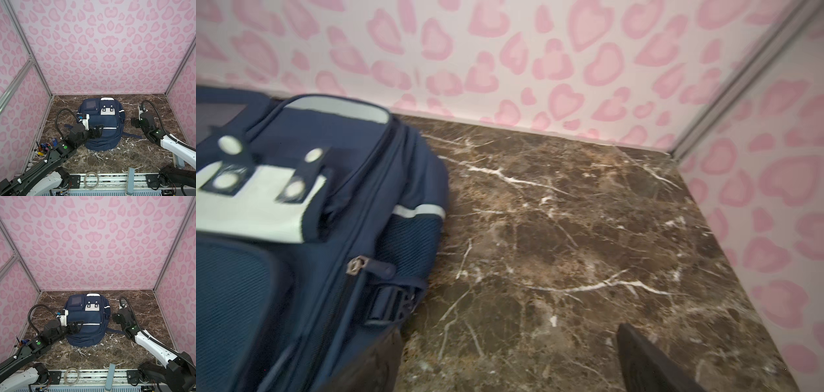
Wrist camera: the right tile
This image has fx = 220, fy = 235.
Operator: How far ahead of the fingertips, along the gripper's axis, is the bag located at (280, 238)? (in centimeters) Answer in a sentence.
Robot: The axial distance from the jaws to the bag located at (280, 238) is 8.0 cm.
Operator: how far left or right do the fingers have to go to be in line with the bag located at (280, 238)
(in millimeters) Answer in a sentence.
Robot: The left-right offset of the bag located at (280, 238) with respect to the end effector is 176 mm to the left.
